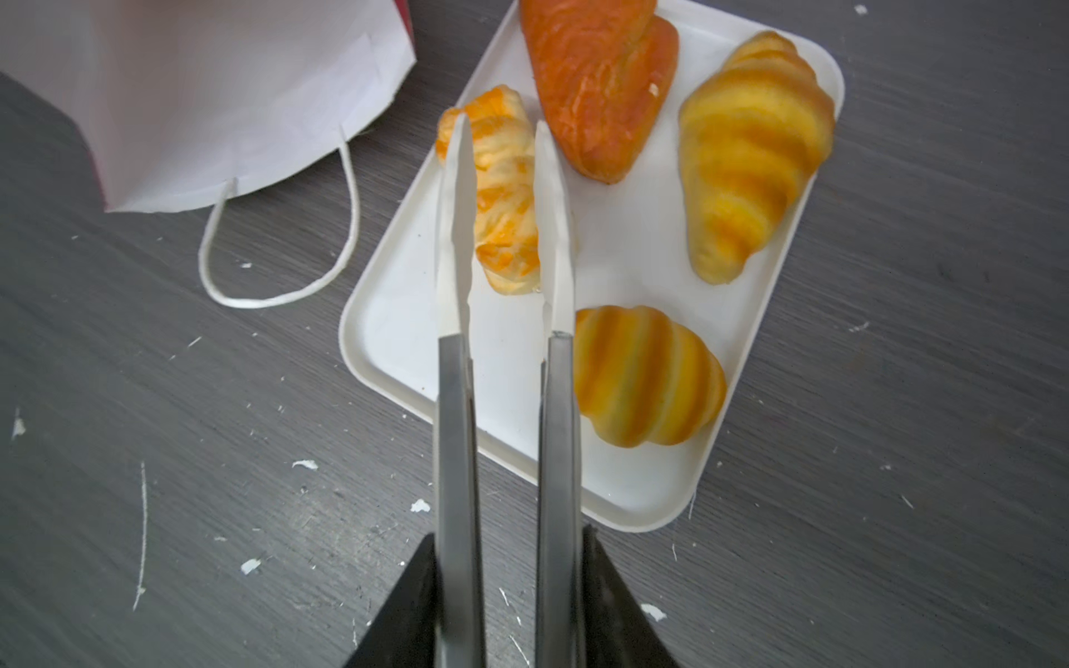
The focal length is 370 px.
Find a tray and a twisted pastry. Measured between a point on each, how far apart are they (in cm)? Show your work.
Tray: at (398, 323), depth ≈ 23.8 cm
Twisted pastry: at (504, 196), depth ≈ 19.8 cm
Difference across the image ≈ 9.1 cm
Depth difference = 23.8 − 19.8 = 4.0 cm
Total distance = √(difference across the image² + depth difference²) = √(9.1² + 4.0²) = 9.9 cm
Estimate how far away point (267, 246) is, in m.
0.26
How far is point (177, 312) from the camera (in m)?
0.26
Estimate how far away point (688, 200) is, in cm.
22.6
